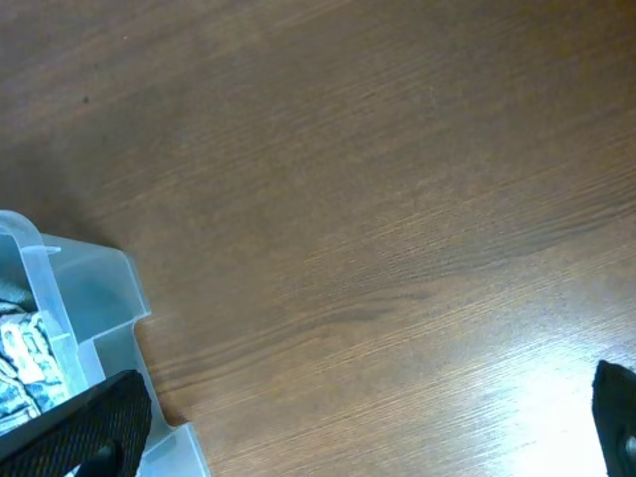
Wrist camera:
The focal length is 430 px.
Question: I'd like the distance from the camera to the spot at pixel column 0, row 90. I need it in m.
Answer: Maybe 0.430 m.

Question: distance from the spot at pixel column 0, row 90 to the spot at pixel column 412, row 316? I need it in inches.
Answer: They're about 17.3 in apart.

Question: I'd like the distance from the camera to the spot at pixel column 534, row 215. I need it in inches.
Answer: The camera is 14.3 in from the spot at pixel column 534, row 215.

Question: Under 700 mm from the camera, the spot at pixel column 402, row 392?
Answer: Yes

